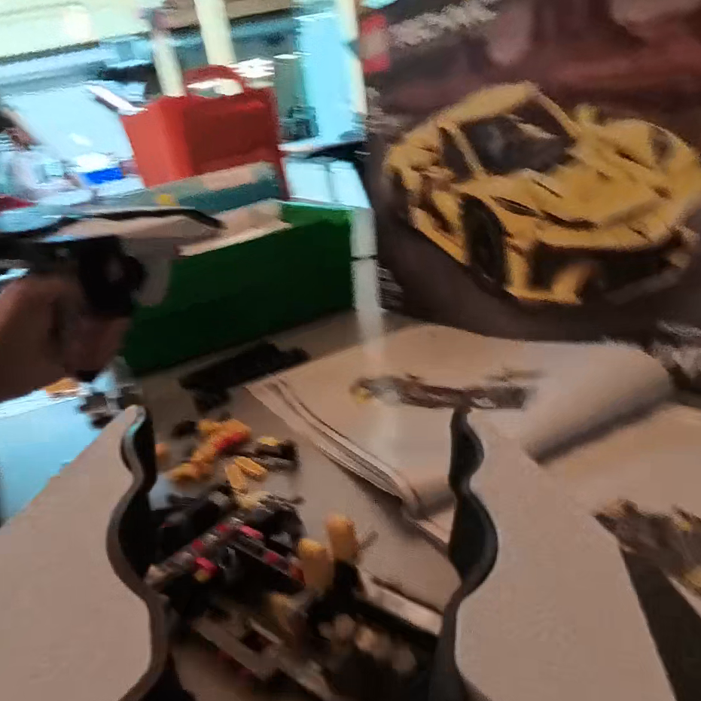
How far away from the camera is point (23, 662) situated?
6.4 centimetres

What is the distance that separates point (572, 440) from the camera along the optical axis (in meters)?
0.356

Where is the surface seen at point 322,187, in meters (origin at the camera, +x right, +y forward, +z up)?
(-0.216, 4.336, 1.025)

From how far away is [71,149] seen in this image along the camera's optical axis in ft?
17.119

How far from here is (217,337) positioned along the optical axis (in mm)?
640

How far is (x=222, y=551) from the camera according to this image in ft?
0.894

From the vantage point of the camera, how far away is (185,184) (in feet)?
4.476

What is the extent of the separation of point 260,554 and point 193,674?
0.058 metres

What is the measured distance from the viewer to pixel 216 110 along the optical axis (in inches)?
58.78

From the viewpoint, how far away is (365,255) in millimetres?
940

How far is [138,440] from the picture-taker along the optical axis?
115 millimetres

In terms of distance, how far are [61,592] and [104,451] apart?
0.124 ft

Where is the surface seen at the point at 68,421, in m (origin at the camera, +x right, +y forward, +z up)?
(-0.256, 0.525, -0.065)

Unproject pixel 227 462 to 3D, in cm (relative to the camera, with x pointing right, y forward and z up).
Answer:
(-8.8, 41.2, -8.0)
